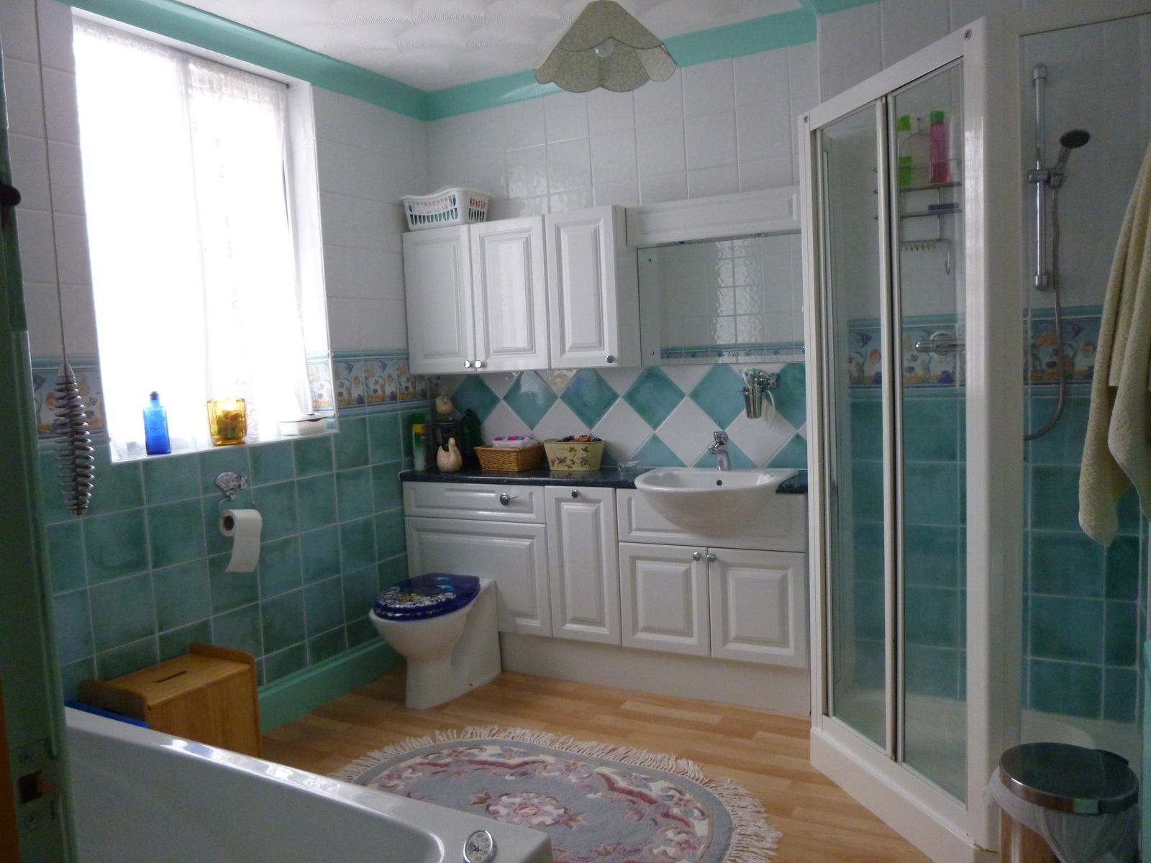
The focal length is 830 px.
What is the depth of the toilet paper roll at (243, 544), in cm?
275.5
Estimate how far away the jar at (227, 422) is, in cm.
289.3
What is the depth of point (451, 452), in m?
3.427
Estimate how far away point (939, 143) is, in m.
2.477
